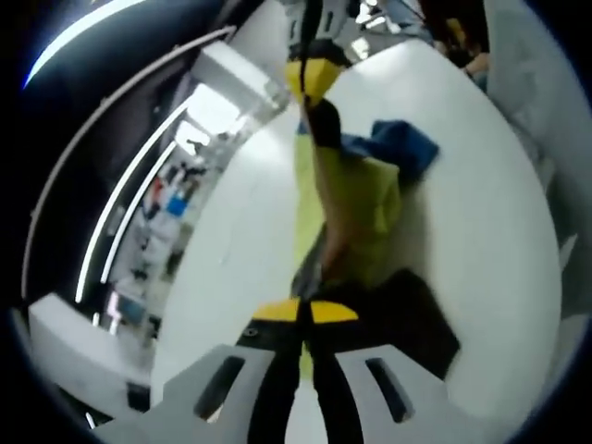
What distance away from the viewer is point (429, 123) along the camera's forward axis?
21.3 cm

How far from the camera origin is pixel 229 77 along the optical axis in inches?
128.60

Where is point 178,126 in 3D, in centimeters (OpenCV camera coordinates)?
(-383.9, -279.0, 472.4)

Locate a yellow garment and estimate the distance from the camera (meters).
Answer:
[363,199], 0.179 meters

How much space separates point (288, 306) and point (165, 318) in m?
0.969

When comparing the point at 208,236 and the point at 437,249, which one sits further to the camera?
the point at 208,236

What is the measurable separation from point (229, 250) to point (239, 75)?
4333mm

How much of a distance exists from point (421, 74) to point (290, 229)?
1.363 feet

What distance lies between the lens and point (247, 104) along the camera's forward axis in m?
3.937

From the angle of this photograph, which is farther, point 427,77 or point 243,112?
point 243,112

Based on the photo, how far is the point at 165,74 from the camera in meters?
2.260

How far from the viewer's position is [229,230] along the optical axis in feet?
1.732

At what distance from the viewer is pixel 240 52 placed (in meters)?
3.421

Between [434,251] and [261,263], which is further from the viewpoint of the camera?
[261,263]

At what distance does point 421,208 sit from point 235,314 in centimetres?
33.4

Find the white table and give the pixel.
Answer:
(490, 240)

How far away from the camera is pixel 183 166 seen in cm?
440.7

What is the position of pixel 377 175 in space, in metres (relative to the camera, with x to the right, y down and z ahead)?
(0.073, -0.041, 0.181)

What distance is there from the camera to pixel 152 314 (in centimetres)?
146.0
